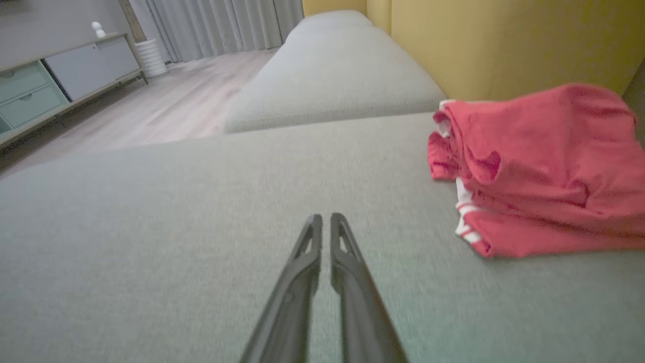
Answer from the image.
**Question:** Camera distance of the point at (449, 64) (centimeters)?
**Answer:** Close to 60 cm.

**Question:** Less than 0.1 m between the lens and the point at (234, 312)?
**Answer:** nope

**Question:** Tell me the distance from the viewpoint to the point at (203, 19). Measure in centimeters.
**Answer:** It's 310 cm away.

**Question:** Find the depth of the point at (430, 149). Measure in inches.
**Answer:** About 12 in from the camera.

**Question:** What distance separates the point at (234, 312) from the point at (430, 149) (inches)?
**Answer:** Close to 11 in.

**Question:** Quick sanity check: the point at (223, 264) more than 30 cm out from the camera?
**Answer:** nope

